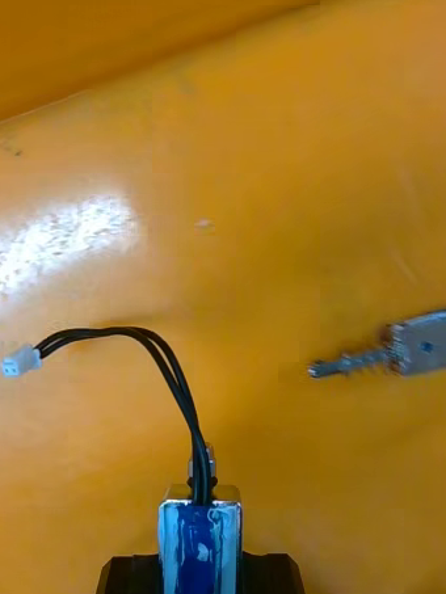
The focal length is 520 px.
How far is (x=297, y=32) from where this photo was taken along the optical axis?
0.481 ft

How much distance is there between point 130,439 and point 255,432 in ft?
0.121

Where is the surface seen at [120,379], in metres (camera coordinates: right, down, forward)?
(-0.030, 0.024, 0.148)

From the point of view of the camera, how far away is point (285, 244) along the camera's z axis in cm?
14.9

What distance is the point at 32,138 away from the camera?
0.143m

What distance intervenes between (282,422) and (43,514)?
0.077 metres

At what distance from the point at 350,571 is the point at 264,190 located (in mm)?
118

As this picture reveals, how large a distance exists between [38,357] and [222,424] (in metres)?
0.057

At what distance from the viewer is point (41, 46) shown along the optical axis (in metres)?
0.117

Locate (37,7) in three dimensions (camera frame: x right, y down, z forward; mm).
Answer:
(-37, -58, 104)

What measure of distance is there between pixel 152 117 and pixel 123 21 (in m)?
0.028

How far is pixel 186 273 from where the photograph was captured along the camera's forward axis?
0.485 ft

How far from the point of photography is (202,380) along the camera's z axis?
0.150 metres

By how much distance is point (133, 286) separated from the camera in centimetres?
14.7

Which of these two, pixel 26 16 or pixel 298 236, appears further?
pixel 298 236

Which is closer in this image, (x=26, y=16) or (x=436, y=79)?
(x=26, y=16)

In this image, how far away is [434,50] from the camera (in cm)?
14.9

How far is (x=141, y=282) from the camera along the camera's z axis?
0.483ft

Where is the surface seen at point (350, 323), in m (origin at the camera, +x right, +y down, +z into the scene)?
(0.037, 0.008, 0.151)

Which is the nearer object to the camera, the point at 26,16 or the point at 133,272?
the point at 26,16

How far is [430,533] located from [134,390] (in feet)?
0.331
